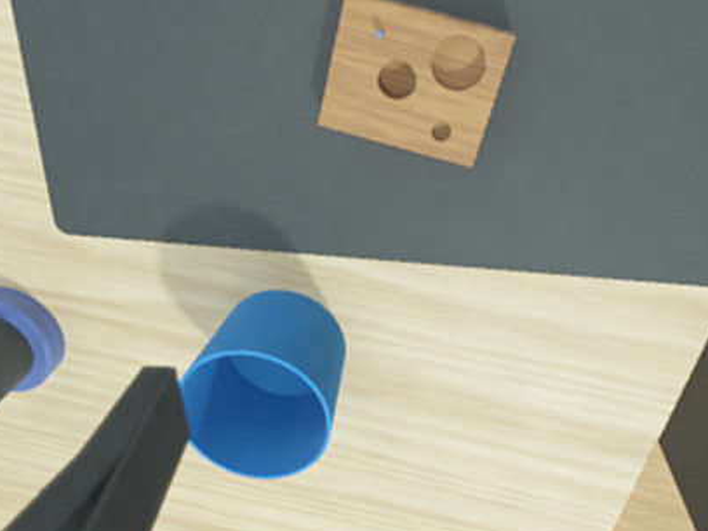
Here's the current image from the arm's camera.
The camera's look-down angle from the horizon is 62°.
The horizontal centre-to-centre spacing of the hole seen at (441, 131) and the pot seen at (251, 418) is 214 mm.
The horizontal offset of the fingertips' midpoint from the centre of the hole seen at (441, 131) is 24 mm.
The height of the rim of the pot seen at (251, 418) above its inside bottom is 82 mm.
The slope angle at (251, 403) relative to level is 87°.
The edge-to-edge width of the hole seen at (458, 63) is 32 mm.
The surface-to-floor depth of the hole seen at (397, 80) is 19 mm.
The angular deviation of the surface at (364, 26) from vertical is 90°.
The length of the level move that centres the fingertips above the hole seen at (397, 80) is 36 mm.
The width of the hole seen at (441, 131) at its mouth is 12 mm.
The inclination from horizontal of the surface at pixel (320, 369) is 87°.
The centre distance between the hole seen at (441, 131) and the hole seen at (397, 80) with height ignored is 41 mm.
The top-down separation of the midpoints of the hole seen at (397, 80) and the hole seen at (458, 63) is 37 mm.
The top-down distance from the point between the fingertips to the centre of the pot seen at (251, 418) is 237 mm.
